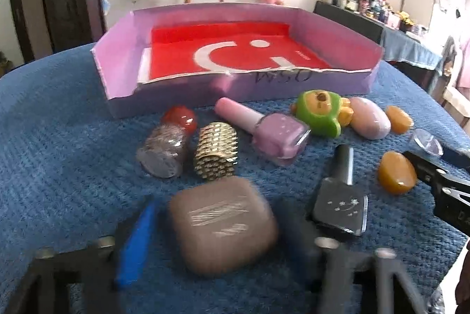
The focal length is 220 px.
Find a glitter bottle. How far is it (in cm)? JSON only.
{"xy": [167, 148], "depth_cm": 12.5}
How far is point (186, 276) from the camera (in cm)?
9.2
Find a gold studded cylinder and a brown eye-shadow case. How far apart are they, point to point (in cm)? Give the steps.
Gold studded cylinder: pixel (216, 152), depth ≈ 12.4 cm
Brown eye-shadow case: pixel (223, 229), depth ≈ 9.4 cm
Offset across the image ≈ 3.4 cm
Depth offset = 12.4 − 9.4 = 3.0 cm
Distance = √(offset across the image² + depth offset²) = √(3.4² + 3.0²) = 4.5 cm
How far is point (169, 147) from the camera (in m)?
0.13
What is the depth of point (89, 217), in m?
0.11
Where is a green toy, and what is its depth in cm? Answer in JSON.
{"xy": [319, 111], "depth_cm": 15.1}
